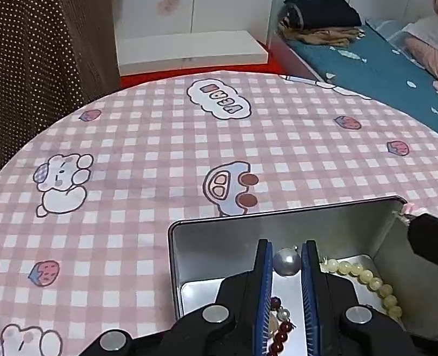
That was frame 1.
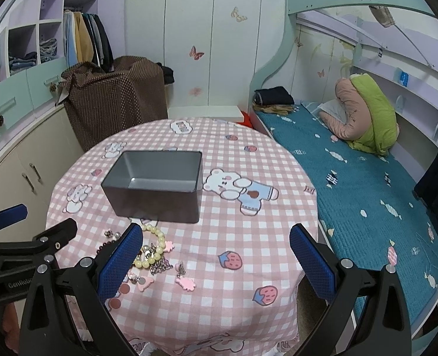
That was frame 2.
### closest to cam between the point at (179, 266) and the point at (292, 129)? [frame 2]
point at (179, 266)

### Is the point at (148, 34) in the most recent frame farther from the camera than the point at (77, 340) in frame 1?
yes

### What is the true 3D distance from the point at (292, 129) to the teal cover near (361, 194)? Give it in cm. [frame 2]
67.2

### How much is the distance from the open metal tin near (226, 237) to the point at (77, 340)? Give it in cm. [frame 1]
12.2

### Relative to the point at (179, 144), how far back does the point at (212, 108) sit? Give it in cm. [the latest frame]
106.3

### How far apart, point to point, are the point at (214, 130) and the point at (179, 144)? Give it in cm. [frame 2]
11.2

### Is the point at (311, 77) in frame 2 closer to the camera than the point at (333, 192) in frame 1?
no

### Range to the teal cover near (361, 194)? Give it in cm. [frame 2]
70.5

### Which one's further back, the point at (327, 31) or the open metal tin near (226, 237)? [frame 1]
point at (327, 31)

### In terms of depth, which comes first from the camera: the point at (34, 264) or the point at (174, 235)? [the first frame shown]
point at (174, 235)

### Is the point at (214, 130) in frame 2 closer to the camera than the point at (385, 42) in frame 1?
yes

